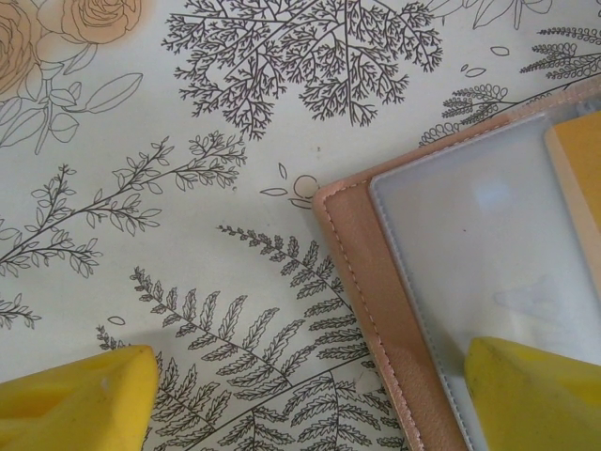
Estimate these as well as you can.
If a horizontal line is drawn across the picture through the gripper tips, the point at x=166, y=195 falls above it.
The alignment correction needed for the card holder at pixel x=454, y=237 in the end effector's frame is 40 mm right and 25 mm up.
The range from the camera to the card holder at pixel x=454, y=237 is 102 mm.
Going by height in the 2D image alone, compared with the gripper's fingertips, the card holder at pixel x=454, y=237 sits higher.
